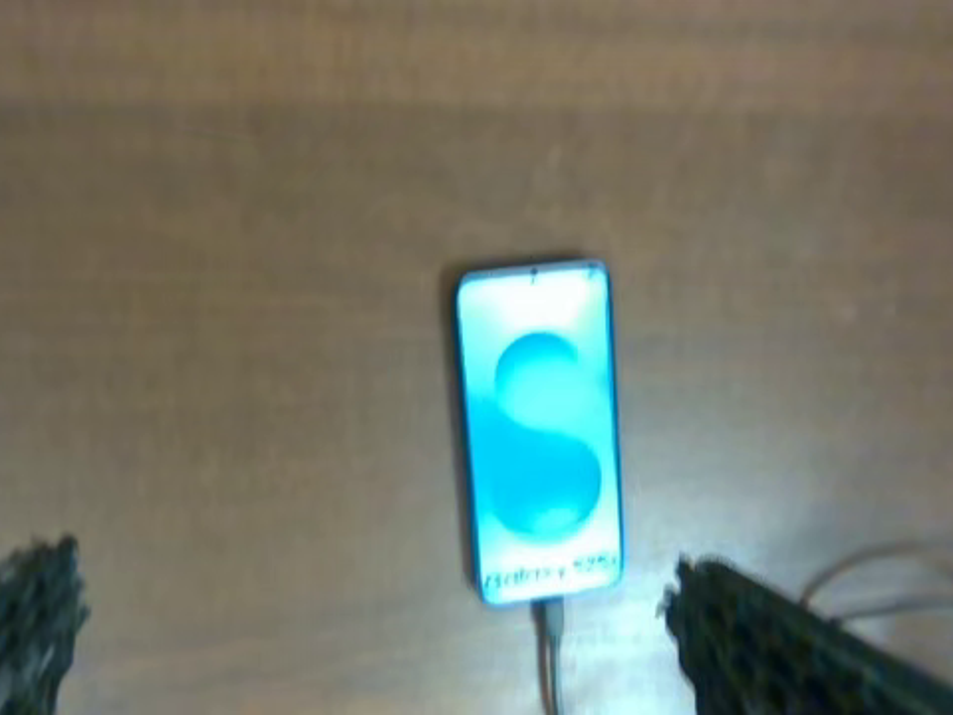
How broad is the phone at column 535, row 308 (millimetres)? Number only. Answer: 72
